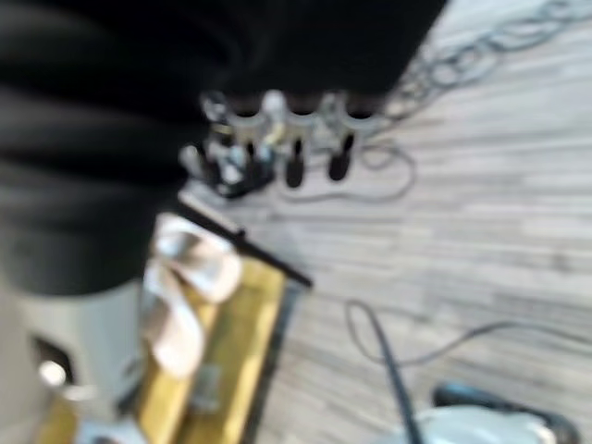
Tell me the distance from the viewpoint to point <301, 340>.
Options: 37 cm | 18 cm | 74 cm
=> 74 cm
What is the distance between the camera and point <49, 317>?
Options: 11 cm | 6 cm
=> 11 cm
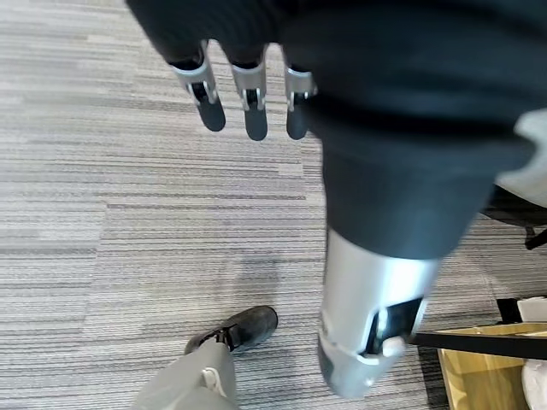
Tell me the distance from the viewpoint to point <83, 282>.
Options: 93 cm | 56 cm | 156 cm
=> 56 cm
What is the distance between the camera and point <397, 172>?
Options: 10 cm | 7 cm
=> 7 cm
